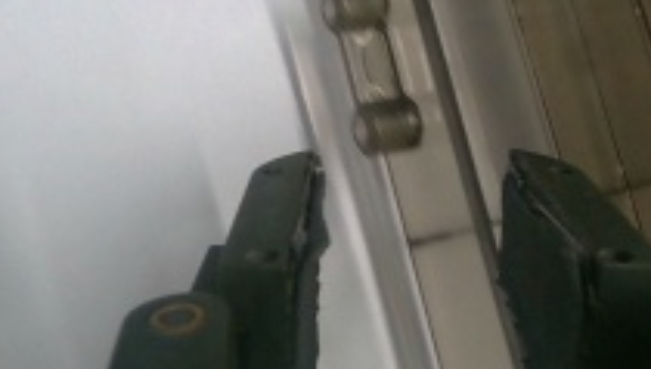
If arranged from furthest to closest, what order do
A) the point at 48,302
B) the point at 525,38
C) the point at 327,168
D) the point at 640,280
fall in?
the point at 525,38, the point at 327,168, the point at 48,302, the point at 640,280

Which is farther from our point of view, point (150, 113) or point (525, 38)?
point (525, 38)

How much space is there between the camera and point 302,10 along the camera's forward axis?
0.15m

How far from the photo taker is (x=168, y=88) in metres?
0.14

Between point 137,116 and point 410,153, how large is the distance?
0.06m

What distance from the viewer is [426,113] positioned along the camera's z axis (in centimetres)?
15.6

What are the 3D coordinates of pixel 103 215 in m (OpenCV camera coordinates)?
(-0.042, 0.006, 0.130)

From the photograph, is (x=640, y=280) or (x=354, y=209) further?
(x=354, y=209)

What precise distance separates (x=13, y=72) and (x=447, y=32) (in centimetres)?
9.6

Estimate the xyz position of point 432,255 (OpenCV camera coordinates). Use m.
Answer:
(0.024, 0.016, 0.152)

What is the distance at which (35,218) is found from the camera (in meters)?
0.13

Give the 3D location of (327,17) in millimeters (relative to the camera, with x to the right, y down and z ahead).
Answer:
(1, -37, 148)

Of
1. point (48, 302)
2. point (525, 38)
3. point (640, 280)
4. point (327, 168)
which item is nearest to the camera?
point (640, 280)

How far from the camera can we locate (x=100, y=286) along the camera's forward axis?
5.03 inches

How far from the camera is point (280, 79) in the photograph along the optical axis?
0.481ft

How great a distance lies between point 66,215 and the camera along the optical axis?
0.420 feet

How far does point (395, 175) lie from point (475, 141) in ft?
0.08

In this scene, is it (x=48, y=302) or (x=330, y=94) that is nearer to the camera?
(x=48, y=302)

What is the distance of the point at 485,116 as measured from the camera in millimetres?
162

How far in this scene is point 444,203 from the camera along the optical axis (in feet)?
0.51

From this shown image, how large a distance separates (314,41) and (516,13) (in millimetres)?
55
